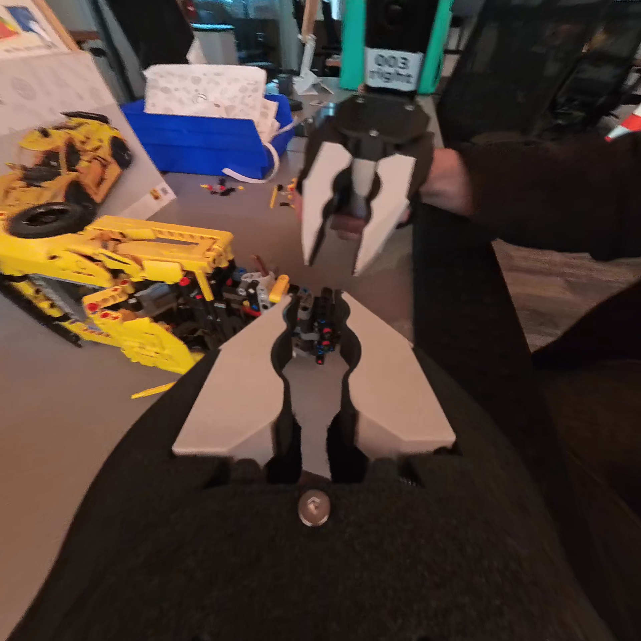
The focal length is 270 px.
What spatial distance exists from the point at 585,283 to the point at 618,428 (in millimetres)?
1520

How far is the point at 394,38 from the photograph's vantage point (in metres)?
0.18

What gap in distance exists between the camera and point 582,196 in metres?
0.27

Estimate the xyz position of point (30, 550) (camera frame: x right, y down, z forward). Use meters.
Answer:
(-0.178, 0.142, 0.166)

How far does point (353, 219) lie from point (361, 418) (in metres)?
0.22

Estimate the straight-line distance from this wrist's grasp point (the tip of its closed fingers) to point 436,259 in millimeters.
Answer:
238

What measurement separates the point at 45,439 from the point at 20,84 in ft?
1.22

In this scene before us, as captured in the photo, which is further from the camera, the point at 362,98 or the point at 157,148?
the point at 157,148

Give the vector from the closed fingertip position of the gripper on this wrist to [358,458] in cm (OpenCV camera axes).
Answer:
(2.8, 11.7, 4.7)

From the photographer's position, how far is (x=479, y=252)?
13.46 inches

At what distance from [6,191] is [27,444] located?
26.0 cm

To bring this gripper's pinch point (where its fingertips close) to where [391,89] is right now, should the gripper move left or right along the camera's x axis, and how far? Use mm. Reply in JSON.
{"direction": "right", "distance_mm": 56}

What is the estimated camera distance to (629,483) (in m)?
0.27

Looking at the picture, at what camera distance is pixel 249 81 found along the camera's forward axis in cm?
55.6

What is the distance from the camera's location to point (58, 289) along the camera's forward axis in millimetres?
210

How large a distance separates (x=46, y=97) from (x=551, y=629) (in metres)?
0.54

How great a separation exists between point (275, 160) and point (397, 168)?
38.5 centimetres

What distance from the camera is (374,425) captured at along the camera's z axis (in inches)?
2.71

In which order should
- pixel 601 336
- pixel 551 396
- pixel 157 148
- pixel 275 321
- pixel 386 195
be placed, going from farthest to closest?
pixel 157 148
pixel 601 336
pixel 551 396
pixel 386 195
pixel 275 321

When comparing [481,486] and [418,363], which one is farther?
[418,363]

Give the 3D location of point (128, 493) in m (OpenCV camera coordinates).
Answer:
(-0.039, 0.035, 0.055)

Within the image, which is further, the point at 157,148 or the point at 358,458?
the point at 157,148

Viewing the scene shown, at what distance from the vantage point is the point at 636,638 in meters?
0.13

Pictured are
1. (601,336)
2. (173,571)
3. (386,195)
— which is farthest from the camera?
(601,336)

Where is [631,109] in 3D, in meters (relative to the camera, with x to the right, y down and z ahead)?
(3.033, -2.058, 2.625)

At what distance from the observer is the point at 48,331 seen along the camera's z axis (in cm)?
28.0

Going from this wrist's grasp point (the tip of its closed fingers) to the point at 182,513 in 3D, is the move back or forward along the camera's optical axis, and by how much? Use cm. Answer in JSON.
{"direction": "back", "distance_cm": 10.4}
